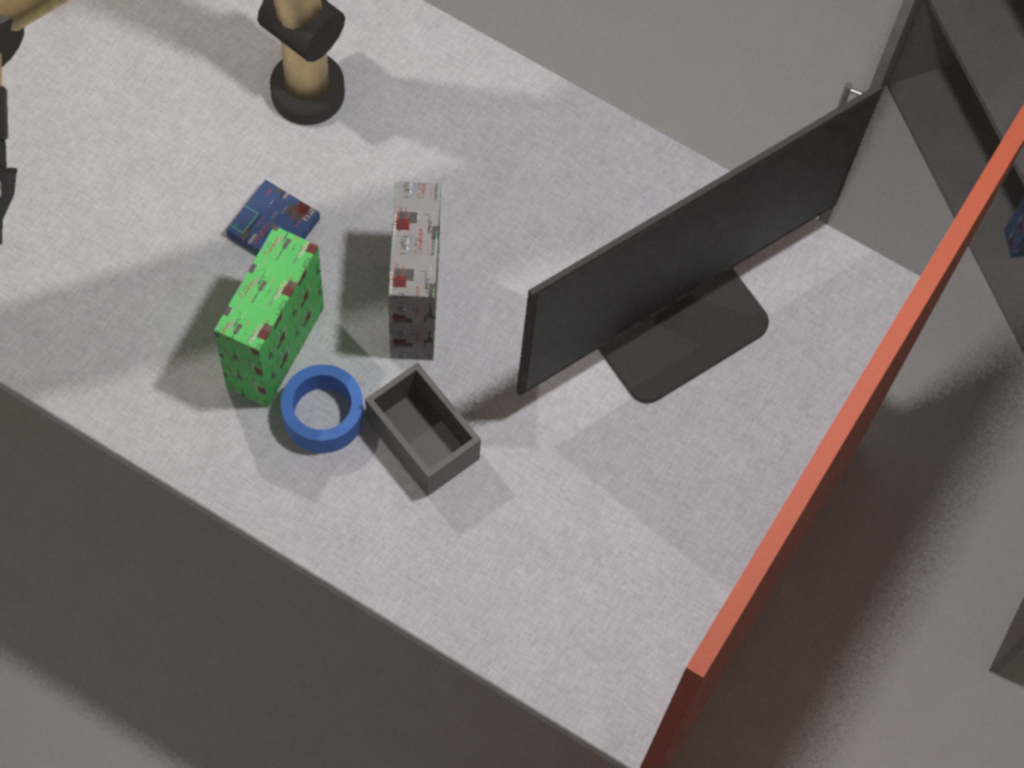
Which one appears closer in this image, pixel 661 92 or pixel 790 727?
pixel 790 727

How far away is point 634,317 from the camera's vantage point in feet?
9.151

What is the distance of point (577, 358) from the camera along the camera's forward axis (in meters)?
2.792

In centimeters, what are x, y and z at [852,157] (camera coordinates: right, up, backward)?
(43.5, 28.9, -277.1)

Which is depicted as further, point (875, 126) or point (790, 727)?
point (875, 126)

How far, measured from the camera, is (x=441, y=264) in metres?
2.932

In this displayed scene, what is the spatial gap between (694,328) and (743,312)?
0.234 ft

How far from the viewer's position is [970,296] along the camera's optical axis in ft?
11.999

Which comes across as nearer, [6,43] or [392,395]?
[6,43]

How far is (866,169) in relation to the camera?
3.740 metres

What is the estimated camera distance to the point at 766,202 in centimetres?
271.5

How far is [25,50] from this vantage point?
3028mm

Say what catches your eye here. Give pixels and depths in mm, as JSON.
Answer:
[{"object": "box", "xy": [414, 270], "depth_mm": 2701}]

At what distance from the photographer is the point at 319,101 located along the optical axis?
2.978m

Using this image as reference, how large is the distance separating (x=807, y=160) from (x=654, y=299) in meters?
0.268

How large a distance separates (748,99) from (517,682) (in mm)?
1431

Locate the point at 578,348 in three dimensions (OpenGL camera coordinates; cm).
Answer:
(8.5, 4.5, -275.9)

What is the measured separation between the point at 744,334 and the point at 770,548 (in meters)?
0.723
